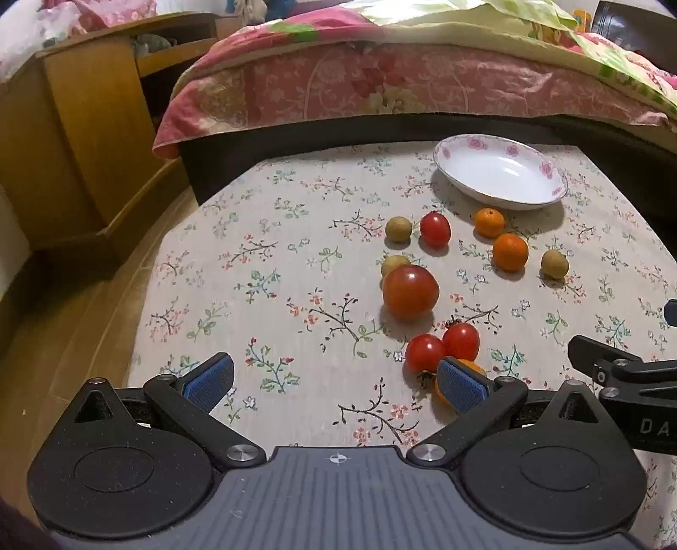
Estimate depth: the point at (x=520, y=319). Answer in millimetres. No need to be exact. about 236 millimeters
Can you tell me which is farther away, the point at (x=311, y=402) or the point at (x=383, y=69)? the point at (x=383, y=69)
Is it the point at (x=409, y=159) or the point at (x=460, y=237) that's farther from the camera? the point at (x=409, y=159)
What's the depth of the point at (x=212, y=259) in this frame? Answer in millimetres. No need to be exact. about 322 millimeters
depth from camera for the point at (x=467, y=127)
Answer in millimetres. No need to be exact. about 431 millimeters
